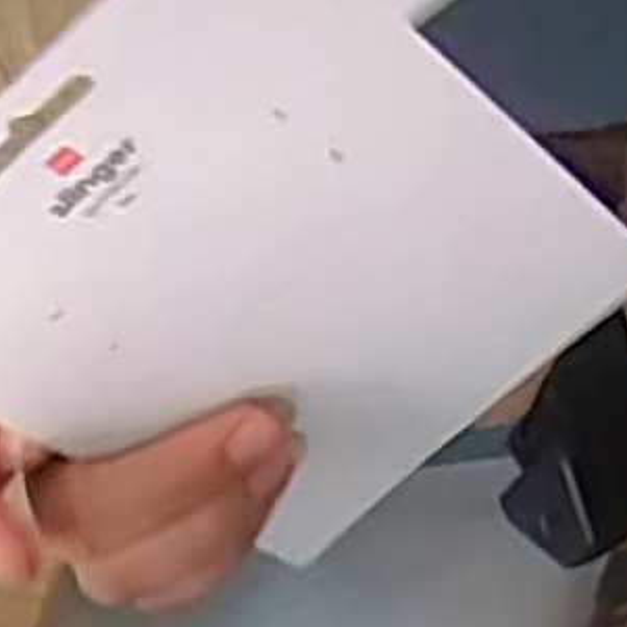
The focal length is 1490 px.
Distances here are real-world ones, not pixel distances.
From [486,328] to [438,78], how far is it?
0.086 meters

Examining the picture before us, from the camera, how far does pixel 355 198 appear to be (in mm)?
331

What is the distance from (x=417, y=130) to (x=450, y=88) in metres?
0.012

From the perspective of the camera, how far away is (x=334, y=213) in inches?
13.05

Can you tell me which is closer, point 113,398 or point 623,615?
point 113,398

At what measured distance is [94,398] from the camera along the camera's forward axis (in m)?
0.344

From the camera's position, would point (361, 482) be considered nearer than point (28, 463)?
No

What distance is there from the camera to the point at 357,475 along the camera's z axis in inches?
15.81

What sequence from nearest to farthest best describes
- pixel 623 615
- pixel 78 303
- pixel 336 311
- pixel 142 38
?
pixel 142 38
pixel 78 303
pixel 336 311
pixel 623 615

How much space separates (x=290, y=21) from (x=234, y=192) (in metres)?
0.045

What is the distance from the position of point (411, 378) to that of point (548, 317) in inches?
1.52

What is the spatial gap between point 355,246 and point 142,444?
0.072 meters

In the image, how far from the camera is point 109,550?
35.6 centimetres

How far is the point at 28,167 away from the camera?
288 mm

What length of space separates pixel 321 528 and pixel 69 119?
0.167 m

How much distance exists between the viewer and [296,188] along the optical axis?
32.1 cm

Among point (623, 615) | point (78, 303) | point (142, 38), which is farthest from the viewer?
point (623, 615)

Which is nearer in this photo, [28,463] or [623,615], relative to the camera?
[28,463]

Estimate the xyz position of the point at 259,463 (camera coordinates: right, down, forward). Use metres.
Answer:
(-0.013, 0.036, 0.362)

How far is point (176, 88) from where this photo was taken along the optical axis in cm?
28.7

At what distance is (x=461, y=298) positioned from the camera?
369 mm

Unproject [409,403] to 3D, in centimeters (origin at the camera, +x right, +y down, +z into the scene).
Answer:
(2.5, 2.3, 39.1)

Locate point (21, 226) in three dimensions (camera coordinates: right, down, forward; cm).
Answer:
(-5.9, -1.8, 29.8)
